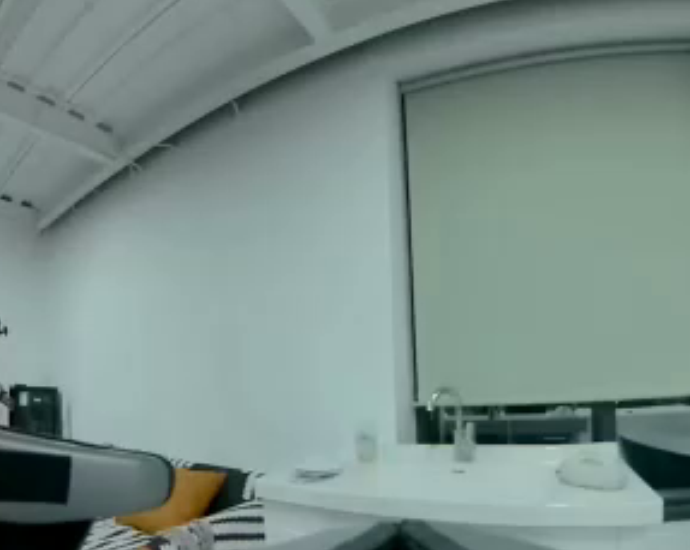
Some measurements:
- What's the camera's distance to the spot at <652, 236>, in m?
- 1.108 m
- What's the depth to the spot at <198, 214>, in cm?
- 211.0 cm
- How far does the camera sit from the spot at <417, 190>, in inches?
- 64.8 in
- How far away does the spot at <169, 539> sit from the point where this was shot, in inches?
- 37.5 in
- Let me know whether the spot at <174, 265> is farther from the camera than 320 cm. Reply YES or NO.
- NO
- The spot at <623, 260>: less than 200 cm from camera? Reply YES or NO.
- YES
